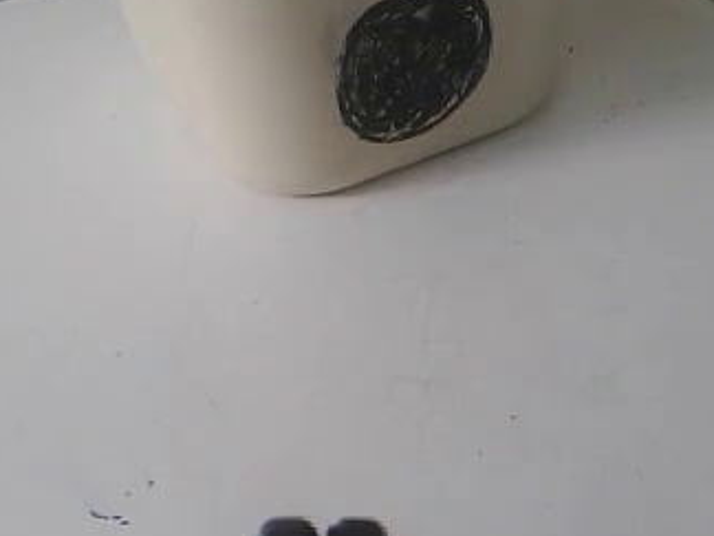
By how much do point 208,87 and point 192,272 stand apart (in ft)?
0.244

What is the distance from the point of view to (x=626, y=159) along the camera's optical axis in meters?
0.447

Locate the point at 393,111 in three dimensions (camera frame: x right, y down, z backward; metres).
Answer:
(0.014, -0.062, -0.437)

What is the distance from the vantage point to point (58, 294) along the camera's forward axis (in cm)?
42.3

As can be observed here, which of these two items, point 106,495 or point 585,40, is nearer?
point 106,495

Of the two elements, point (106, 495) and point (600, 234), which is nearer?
point (106, 495)

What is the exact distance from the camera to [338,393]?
1.163ft

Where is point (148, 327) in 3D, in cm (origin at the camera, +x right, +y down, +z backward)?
(-7.7, 2.2, -39.8)

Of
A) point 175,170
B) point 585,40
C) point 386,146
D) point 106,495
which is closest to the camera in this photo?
point 106,495

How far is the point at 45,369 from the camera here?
385 millimetres

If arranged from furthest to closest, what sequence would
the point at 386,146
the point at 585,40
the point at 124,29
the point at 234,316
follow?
the point at 124,29
the point at 585,40
the point at 386,146
the point at 234,316

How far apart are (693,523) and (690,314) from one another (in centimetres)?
9.0

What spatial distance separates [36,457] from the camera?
349 mm

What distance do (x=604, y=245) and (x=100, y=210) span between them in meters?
0.214

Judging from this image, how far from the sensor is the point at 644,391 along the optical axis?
1.107 ft

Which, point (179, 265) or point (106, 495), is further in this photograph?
point (179, 265)

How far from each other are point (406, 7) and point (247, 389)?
0.156m

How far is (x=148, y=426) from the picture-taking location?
1.160ft

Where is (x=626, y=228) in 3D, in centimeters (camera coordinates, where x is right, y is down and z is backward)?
(10.0, -1.4, -40.8)

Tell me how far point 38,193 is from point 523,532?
290 mm

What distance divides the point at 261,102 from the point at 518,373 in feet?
0.494

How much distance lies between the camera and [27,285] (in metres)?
0.430

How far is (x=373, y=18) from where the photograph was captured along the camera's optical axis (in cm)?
40.7
